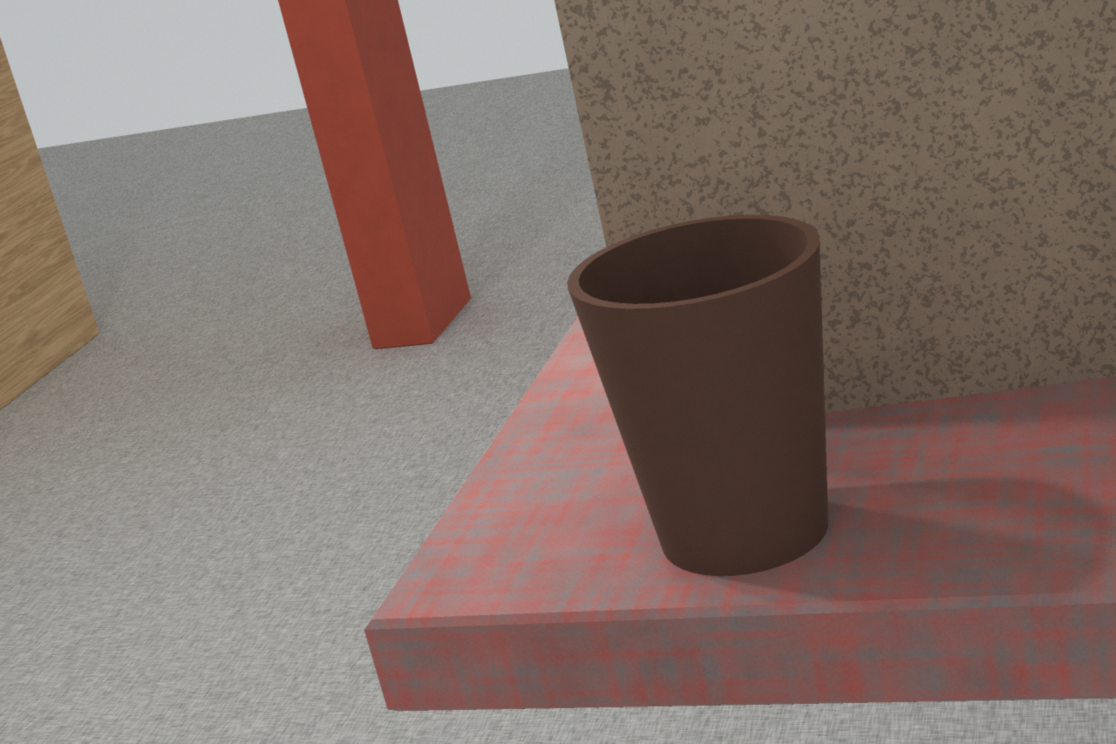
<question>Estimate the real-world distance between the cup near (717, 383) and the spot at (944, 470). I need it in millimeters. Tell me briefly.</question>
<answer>Approximately 93 millimeters.</answer>
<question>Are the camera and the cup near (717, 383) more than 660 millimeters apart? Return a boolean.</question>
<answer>false</answer>
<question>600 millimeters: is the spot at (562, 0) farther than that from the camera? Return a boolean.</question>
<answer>false</answer>
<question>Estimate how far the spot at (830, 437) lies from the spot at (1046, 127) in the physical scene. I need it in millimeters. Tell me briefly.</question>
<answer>109 millimeters</answer>
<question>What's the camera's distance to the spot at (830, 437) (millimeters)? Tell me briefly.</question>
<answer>Around 502 millimeters.</answer>
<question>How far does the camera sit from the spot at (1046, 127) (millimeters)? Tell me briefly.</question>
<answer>Looks like 474 millimeters.</answer>
